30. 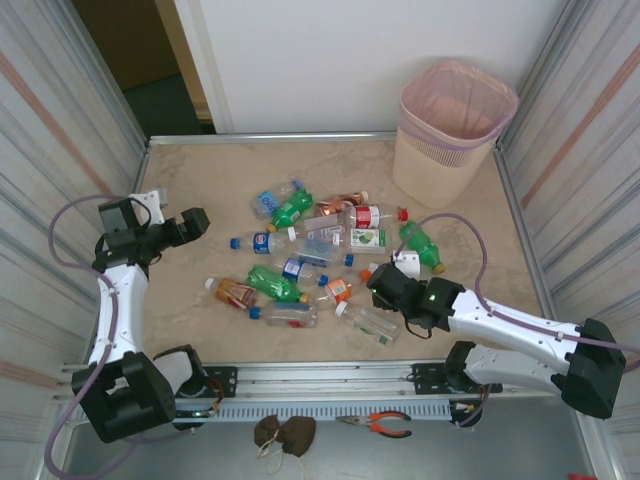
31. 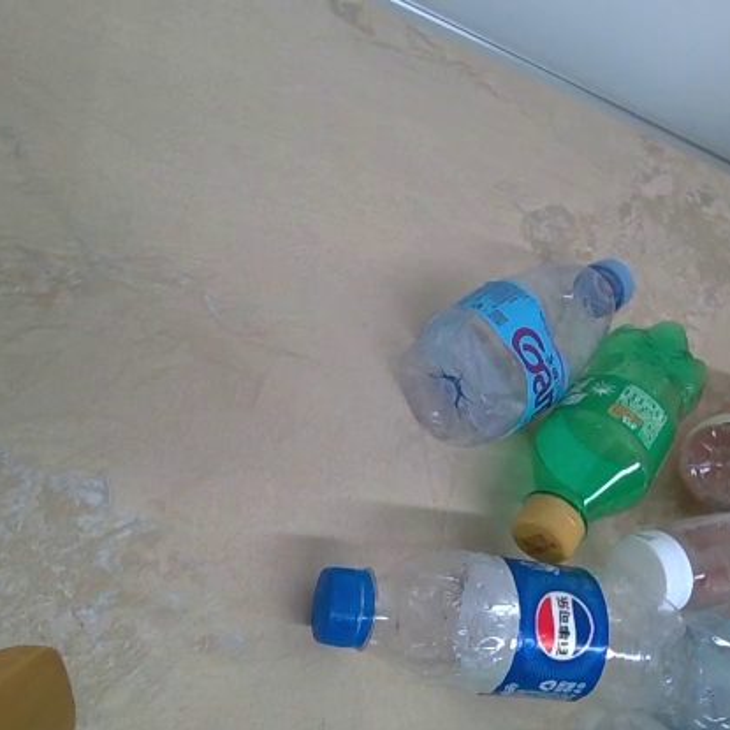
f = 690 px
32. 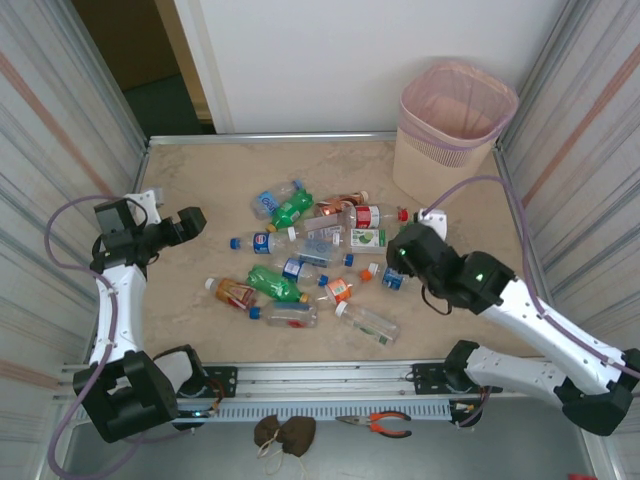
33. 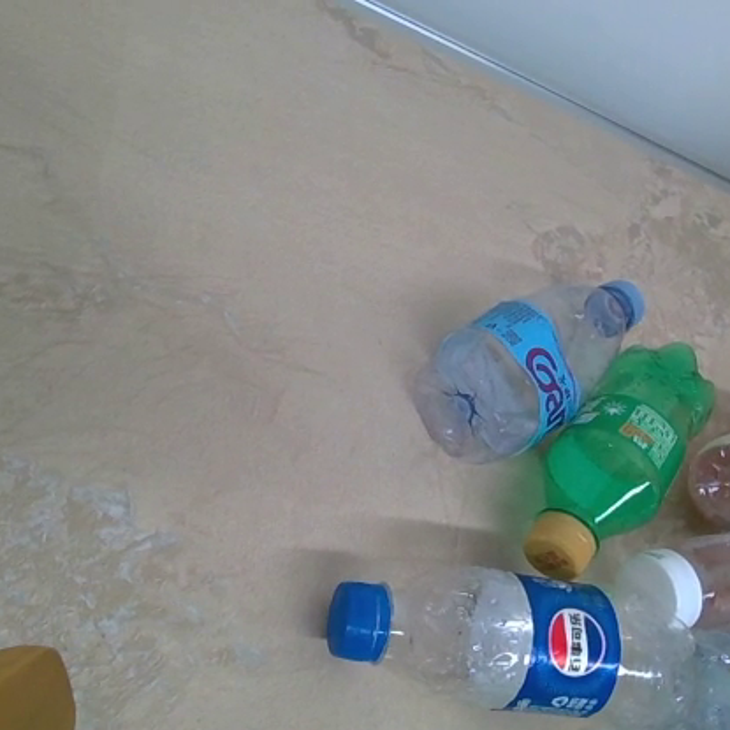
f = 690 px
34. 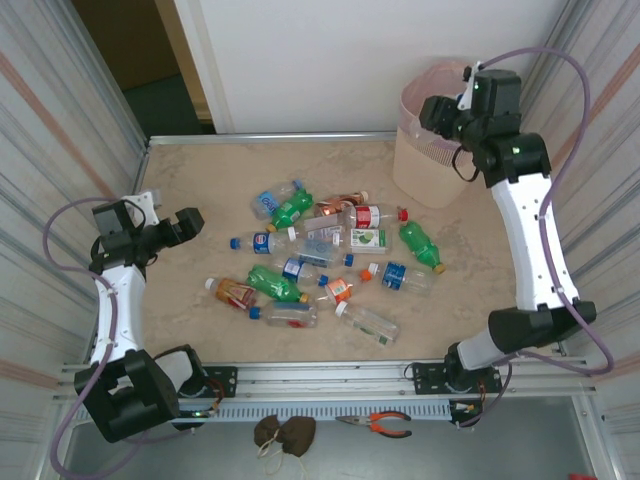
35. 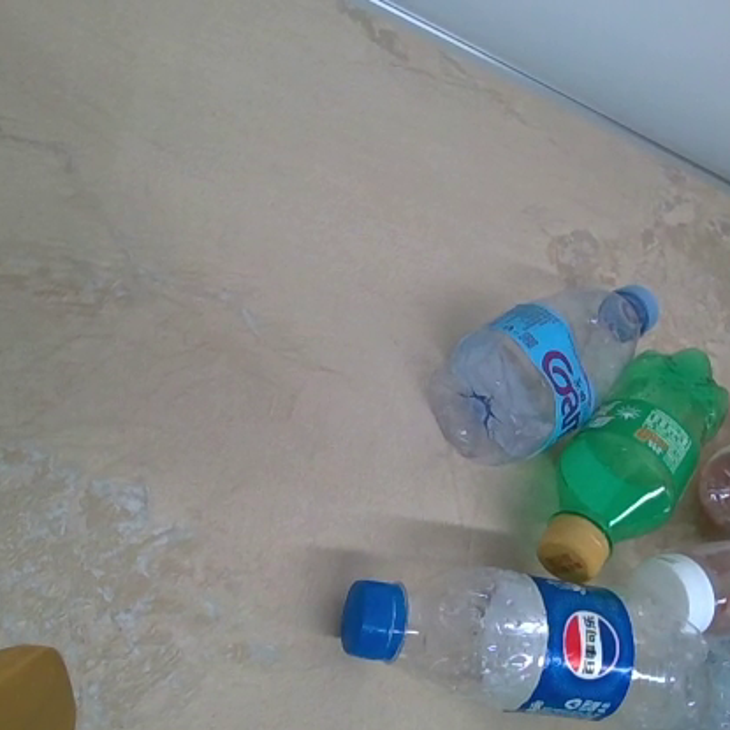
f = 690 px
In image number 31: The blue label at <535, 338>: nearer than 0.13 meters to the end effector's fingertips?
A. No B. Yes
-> A. No
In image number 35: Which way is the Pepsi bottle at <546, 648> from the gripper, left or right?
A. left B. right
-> B. right
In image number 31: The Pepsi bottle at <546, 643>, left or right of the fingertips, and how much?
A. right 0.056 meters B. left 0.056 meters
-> A. right 0.056 meters
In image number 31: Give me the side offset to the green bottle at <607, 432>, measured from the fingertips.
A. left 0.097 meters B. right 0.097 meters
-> B. right 0.097 meters
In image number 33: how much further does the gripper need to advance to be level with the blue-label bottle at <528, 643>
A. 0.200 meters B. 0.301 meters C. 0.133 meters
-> C. 0.133 meters
